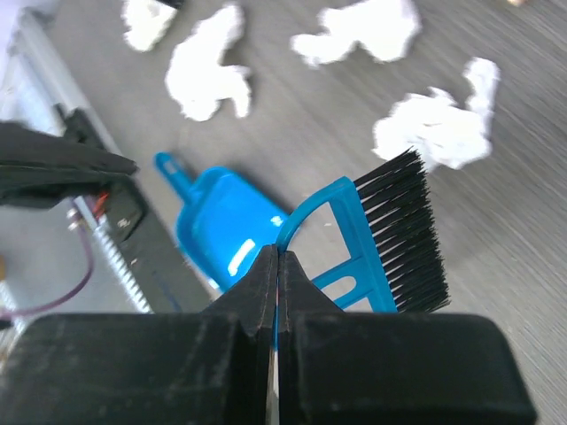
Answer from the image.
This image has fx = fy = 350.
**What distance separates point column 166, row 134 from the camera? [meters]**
0.410 metres

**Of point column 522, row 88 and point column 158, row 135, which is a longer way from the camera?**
point column 158, row 135

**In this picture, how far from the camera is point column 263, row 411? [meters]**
0.073 metres

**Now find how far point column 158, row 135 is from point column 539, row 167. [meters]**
0.379 metres

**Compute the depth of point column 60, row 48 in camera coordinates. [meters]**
0.503 metres

